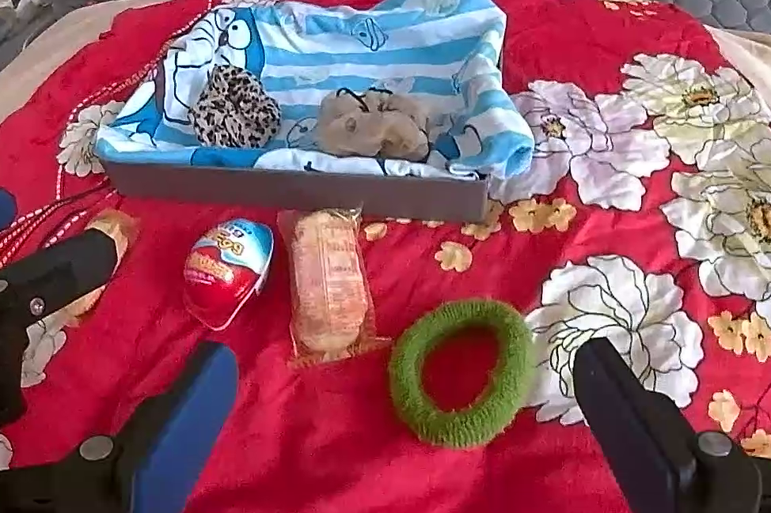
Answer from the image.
The egg at (228,269) remains still. In the picture, must the grey tray at (303,192) travel down or up to get to it?
down
Does the leopard-print scrunchie at (236,107) have to shift right or left so it's in the horizontal middle of the photo?
right
Taking the snack at (327,281) as the reference, is the blue-and-white striped cloth at (382,40) closer or farther from the camera's point of view?
farther
Against the blue-and-white striped cloth at (382,40), is the egg at (228,269) positioned right or left in this shot?
left
The leopard-print scrunchie at (236,107) stays put while the snack at (327,281) is moved to it. Is that move closer to the camera or farther from the camera?
farther
If a person carried the egg at (228,269) to the blue-and-white striped cloth at (382,40), would they be moving it farther from the camera or closer to the camera?
farther
